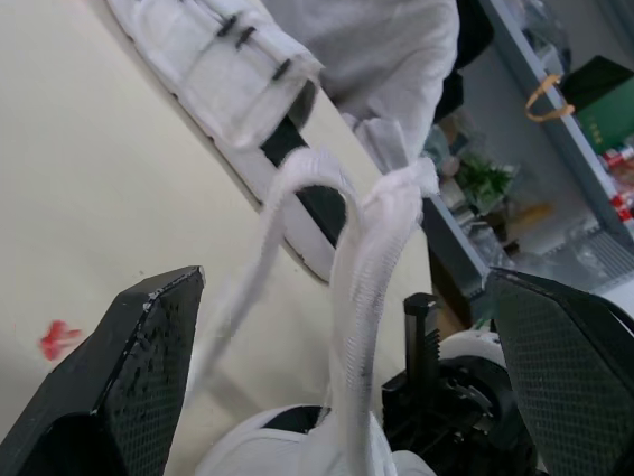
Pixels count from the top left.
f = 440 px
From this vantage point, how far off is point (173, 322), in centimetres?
I'd estimate 8.1 centimetres.
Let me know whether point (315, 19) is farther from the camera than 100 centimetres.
nope
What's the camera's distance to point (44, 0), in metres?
Depth: 0.209 metres.
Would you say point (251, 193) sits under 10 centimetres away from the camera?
nope
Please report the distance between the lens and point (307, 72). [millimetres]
The depth is 264 millimetres.
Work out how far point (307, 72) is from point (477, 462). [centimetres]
It comes to 21.9 centimetres.
